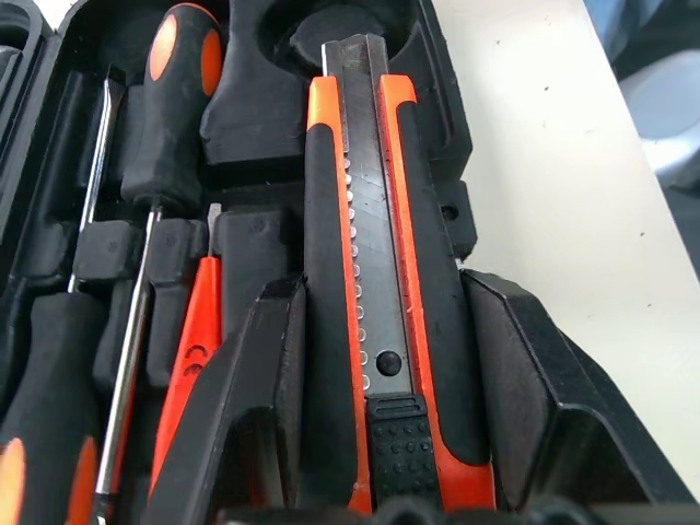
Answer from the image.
(1) distance camera the spot at column 548, row 94
Solution: about 16 centimeters
(2) Which is at a greater distance from the camera, the black-and-orange utility knife at column 366, row 316 or the spot at column 557, row 454?
Solution: the black-and-orange utility knife at column 366, row 316
(3) Looking at this photo, is the spot at column 42, row 245 farther from the camera than the spot at column 567, row 70?
Solution: no
(4) Tell me if the spot at column 573, row 438 is beyond 10 centimeters from the camera.
Solution: no
